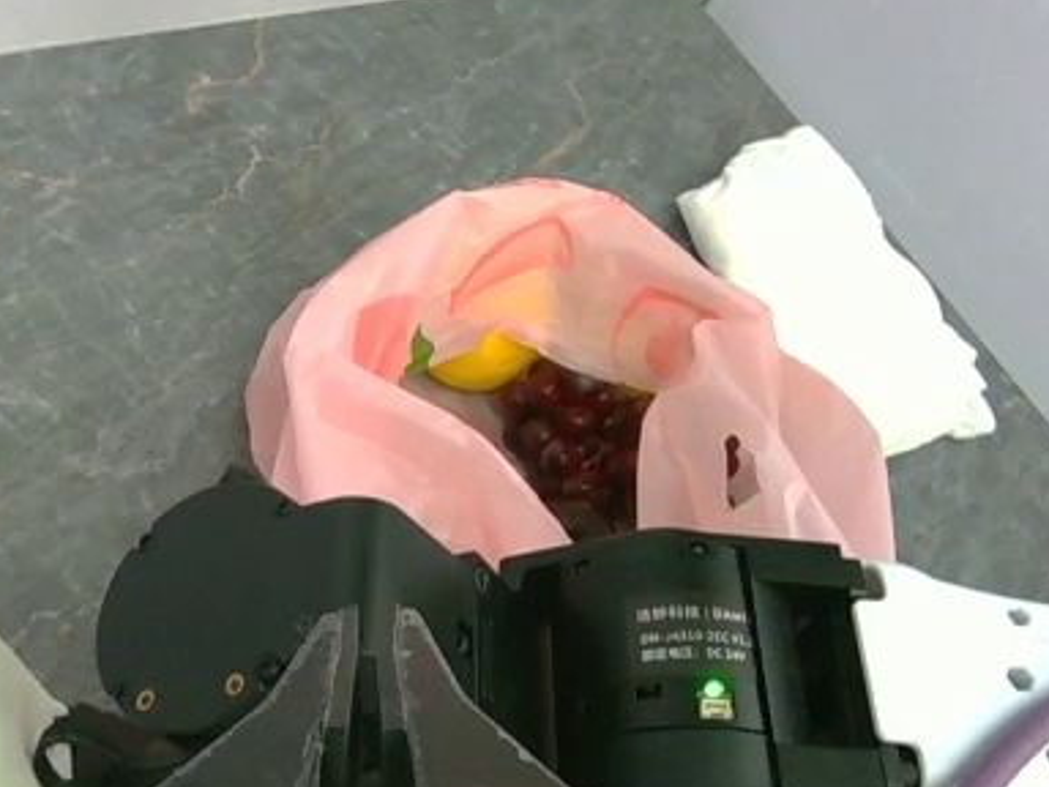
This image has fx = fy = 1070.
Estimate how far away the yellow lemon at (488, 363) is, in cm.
60.4
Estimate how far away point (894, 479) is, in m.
0.710
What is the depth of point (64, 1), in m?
0.613
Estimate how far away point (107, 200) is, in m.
0.592
